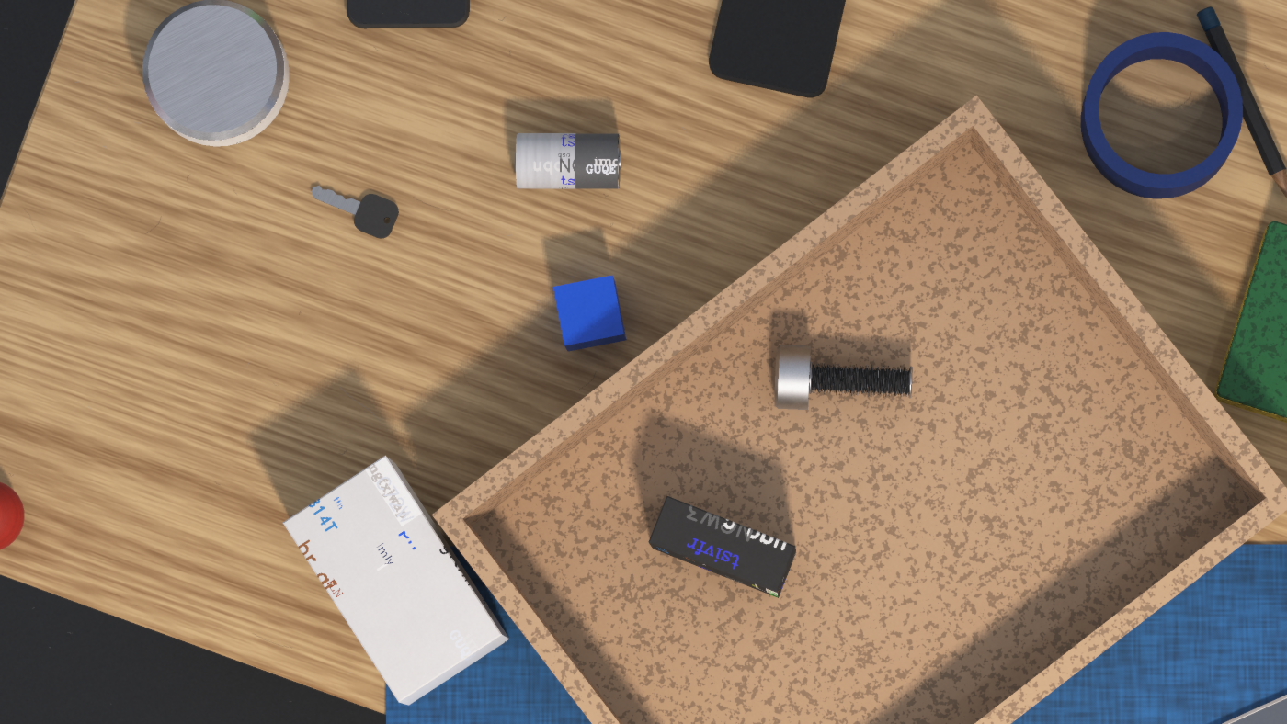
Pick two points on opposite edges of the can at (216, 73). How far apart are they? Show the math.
Physical size ≈ 8.8 cm
Edge pixels: (164, 21), (268, 125)
Apparent size = sqrt((268 - 164)^2 + (125 - 21)^2) = 147 px
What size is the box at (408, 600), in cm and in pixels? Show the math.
Physical size ≈ 13.0 cm
Edge pixels: (335, 487), (456, 674)
Apparent size = sqrt((456 - 335)^2 + (674 - 487)^2) = 223 px
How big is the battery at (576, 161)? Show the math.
Physical size ≈ 6.2 cm
Edge pixels: (516, 161), (620, 161)
Apparent size = 620 - 516 = 104 px
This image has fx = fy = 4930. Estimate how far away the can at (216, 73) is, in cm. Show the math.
Distance from the camera = focal length * physical size / apparent size = 4930 * 8.8 / 147 = 295.1 cm
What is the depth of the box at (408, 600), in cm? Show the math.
Distance from the camera = focal length * physical size / apparent size = 4930 * 13.0 / 223 = 287.4 cm
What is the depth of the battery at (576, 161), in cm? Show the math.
Distance from the camera = focal length * physical size / apparent size = 4930 * 6.2 / 104 = 293.9 cm
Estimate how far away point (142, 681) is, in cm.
356.9
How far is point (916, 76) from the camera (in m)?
2.949
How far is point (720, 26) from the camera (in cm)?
294.8
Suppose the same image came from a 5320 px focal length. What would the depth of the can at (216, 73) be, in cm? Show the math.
Distance from the camera = focal length * physical size / apparent size = 5320 * 8.8 / 147 = 318.5 cm
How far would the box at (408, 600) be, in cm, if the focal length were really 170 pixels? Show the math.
Distance from the camera = focal length * physical size / apparent size = 170 * 13.0 / 223 = 9.9 cm
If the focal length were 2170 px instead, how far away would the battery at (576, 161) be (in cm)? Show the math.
Distance from the camera = focal length * physical size / apparent size = 2170 * 6.2 / 104 = 129.4 cm
